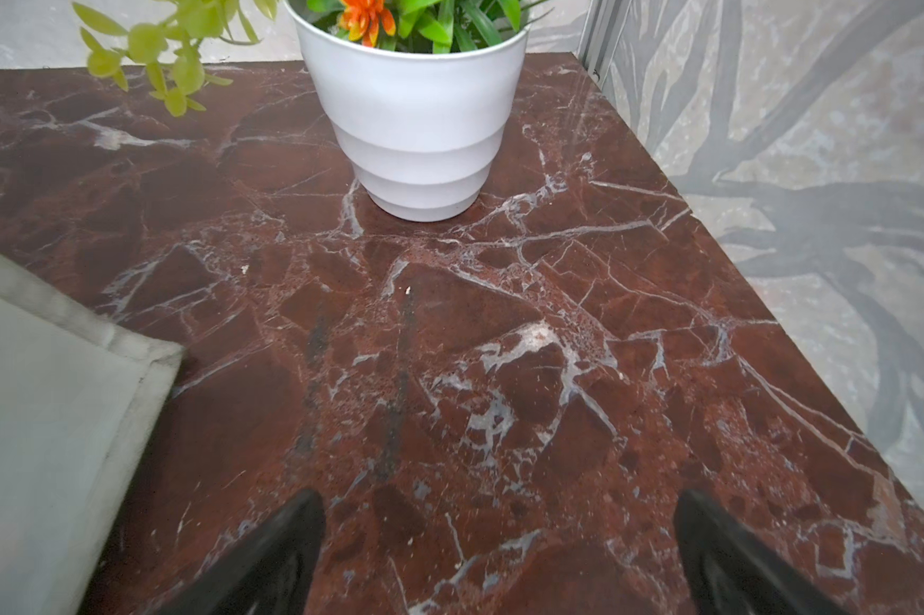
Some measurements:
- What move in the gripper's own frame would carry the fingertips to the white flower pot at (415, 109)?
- 42 mm left; 88 mm up; 136 mm forward
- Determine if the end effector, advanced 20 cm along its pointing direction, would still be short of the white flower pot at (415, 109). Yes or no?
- no
